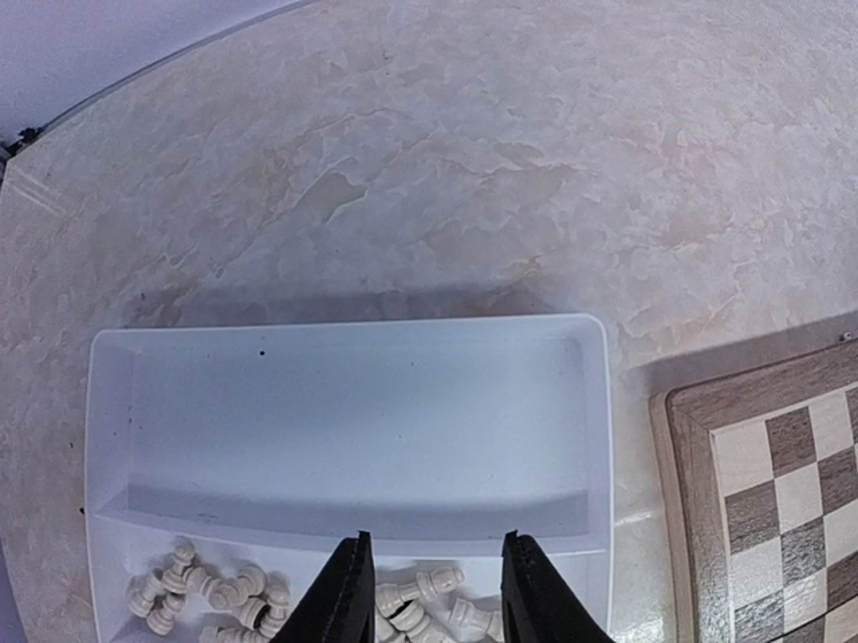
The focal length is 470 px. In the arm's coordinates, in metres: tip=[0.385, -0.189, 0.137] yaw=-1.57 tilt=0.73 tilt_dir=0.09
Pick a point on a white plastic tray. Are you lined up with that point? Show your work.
White plastic tray: pixel (266, 442)
Where the gripper would land, going straight down: (458, 499)
Error right in the image ≈ -0.099 m
Error up in the image ≈ 0.027 m
Image right, in the arm's axes = (cos(yaw), sin(yaw)) = (cos(-1.57), sin(-1.57)) = (0.001, -1.000)
Image up, in the arm's axes = (-sin(yaw), cos(yaw)) = (1.000, 0.001)
Move = error right * image right + error up * image up = -0.099 * (0.001, -1.000) + 0.027 * (1.000, 0.001) = (0.027, 0.099) m
Goal = tip + move = (0.385, -0.189) + (0.027, 0.099) = (0.412, -0.090) m
Distance to move = sqrt(0.027^2 + 0.099^2) = 0.103 m
Lined up (within 0.02 m)? 0.103 >= 0.02, so no
